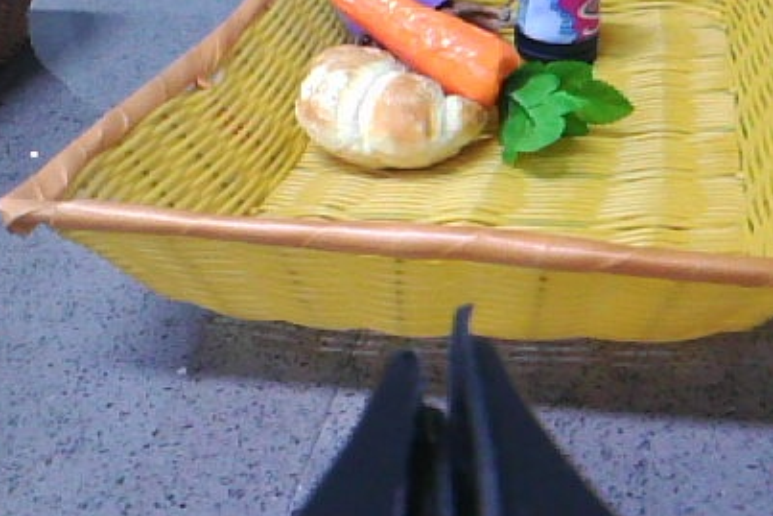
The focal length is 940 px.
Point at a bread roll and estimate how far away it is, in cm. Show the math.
Location: (382, 116)
Endpoints: (309, 74), (452, 155)
Size in pixels = √((452 − 309)² + (155 − 74)²) = 164 px
Real size ≈ 7.9 cm
Distance from the camera = focal length × real size / size in pixels = 940 × 7.9 / 164 = 45.3 cm
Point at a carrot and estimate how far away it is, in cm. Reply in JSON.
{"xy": [467, 58], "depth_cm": 46.7}
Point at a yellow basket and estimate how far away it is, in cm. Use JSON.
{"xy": [749, 196], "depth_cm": 40.9}
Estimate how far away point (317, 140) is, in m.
0.45
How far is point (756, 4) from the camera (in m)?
0.52
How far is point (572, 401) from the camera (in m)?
0.33
